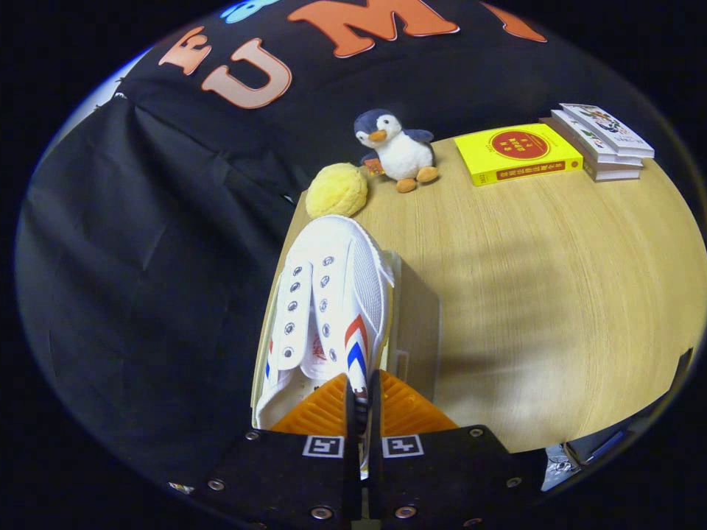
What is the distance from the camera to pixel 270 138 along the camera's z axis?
75.2 centimetres

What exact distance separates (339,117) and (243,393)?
1.182 meters

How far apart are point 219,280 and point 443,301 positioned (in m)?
0.830

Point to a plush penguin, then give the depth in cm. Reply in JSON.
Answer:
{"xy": [400, 151], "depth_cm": 45.2}

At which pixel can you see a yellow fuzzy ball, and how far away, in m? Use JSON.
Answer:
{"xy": [336, 190], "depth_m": 0.511}

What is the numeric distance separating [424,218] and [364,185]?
0.577 ft

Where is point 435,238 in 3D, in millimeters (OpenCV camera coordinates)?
(150, -56, 423)

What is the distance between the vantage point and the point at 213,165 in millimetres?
814

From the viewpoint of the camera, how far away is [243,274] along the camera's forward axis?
93.6cm

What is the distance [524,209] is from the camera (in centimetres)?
34.1

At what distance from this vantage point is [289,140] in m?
0.757

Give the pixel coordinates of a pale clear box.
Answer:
(414, 324)

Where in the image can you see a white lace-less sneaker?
[326, 294]

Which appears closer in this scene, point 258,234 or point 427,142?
point 427,142

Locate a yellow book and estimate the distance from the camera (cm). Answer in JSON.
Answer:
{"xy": [517, 153], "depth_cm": 35.5}

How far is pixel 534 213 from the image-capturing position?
327 millimetres

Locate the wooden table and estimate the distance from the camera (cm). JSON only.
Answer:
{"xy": [546, 294], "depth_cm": 26.3}

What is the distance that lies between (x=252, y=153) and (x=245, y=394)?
43.98 inches

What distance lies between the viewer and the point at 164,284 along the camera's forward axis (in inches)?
26.31

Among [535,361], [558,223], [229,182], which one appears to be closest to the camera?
[535,361]

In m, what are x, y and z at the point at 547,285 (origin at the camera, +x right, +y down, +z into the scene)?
(0.280, 0.030, 0.267)

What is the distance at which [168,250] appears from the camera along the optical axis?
0.702 m

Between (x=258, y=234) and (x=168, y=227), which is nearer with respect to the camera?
(x=168, y=227)
